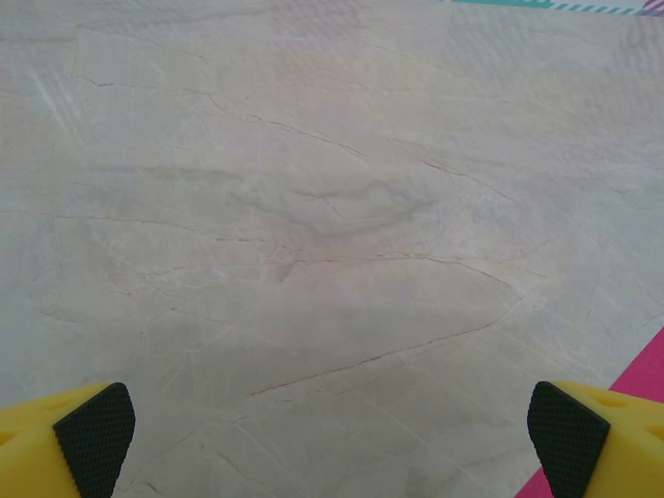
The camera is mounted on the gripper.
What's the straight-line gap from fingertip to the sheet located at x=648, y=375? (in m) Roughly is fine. roughly 0.14m
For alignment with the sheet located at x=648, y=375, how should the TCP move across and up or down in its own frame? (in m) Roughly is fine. 0.12m to the right; 0.04m down
